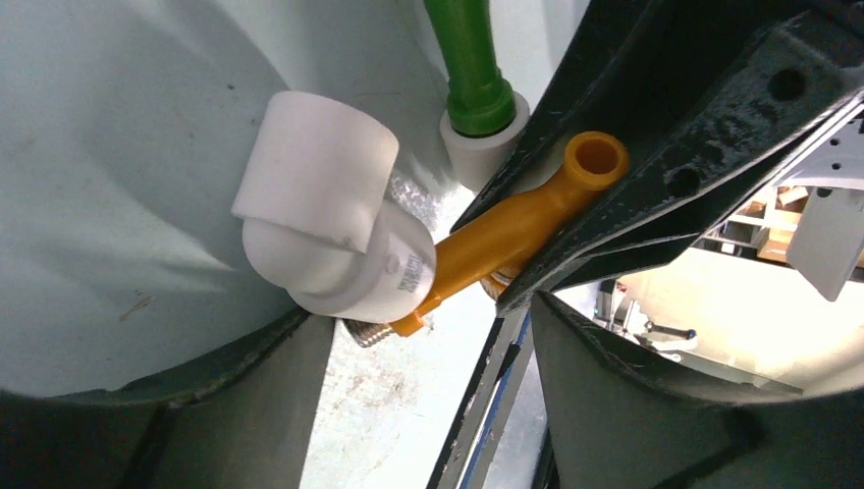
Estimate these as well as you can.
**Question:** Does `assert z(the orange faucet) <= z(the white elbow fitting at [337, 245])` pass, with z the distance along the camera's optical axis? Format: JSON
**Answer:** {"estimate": "no"}

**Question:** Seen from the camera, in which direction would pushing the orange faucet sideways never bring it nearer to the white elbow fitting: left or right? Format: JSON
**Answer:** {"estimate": "right"}

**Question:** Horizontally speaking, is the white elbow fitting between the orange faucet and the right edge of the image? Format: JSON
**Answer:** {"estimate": "no"}

